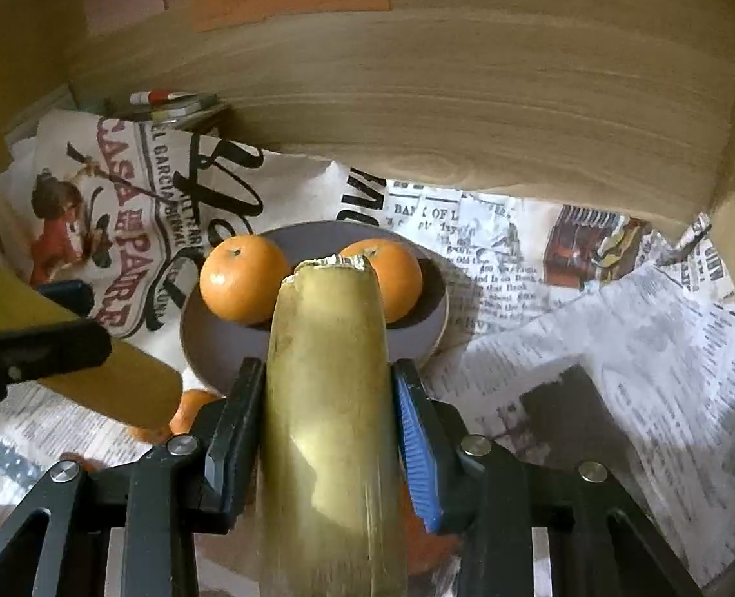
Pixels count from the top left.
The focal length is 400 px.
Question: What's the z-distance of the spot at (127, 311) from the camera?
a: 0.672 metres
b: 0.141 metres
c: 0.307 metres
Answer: c

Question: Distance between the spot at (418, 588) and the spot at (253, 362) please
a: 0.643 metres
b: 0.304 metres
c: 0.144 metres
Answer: c

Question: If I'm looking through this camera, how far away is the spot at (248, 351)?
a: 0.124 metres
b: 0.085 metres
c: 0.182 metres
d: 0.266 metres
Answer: d

